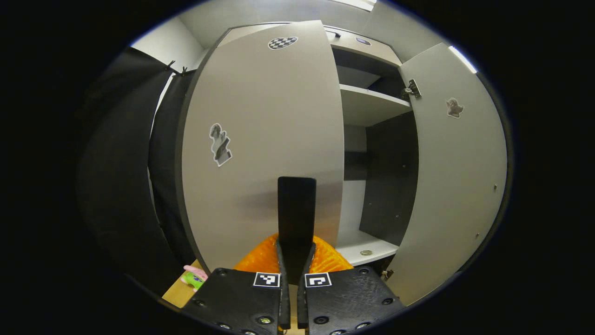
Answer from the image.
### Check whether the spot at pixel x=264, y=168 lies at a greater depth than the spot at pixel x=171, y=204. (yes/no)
No.

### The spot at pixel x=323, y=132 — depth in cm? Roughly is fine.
21 cm.

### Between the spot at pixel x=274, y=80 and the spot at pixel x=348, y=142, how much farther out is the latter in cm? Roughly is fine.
31 cm.

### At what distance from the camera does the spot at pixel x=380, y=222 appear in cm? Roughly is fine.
38 cm.

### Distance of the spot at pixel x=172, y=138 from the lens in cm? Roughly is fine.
57 cm.

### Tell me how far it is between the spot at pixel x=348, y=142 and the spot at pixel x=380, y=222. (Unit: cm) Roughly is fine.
33 cm.

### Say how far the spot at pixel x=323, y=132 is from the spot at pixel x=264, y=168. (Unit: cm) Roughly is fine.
10 cm.

